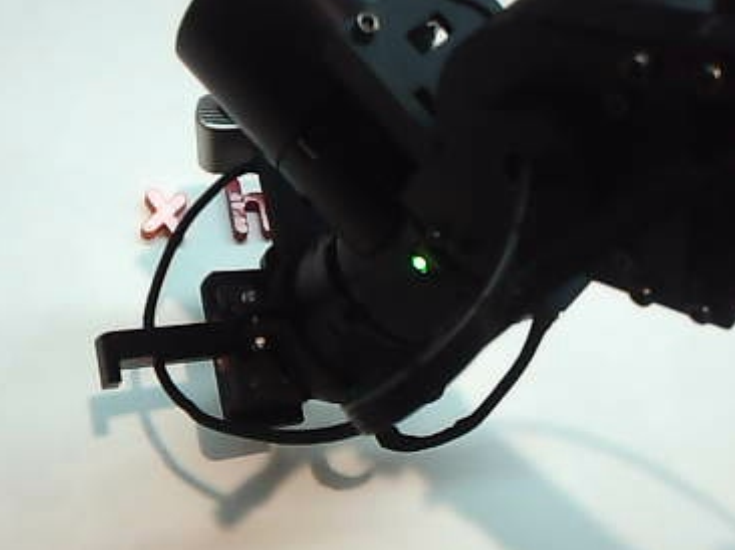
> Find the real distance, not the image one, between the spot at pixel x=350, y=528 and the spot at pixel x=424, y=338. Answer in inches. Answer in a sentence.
The distance separating the spot at pixel x=350, y=528 and the spot at pixel x=424, y=338 is roughly 7.3 inches.
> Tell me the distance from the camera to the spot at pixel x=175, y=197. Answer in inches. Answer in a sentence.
Measured from the camera, the spot at pixel x=175, y=197 is 17.4 inches away.
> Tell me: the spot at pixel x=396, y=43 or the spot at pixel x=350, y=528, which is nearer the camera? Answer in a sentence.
In the comparison between the spot at pixel x=396, y=43 and the spot at pixel x=350, y=528, the closer to the camera is the spot at pixel x=396, y=43.
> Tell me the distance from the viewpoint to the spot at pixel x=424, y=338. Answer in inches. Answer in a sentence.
The camera depth at the spot at pixel x=424, y=338 is 9.6 inches.
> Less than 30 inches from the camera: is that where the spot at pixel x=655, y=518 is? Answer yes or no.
Yes
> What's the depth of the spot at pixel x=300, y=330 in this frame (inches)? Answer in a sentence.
From the viewpoint of this photo, the spot at pixel x=300, y=330 is 11.8 inches away.
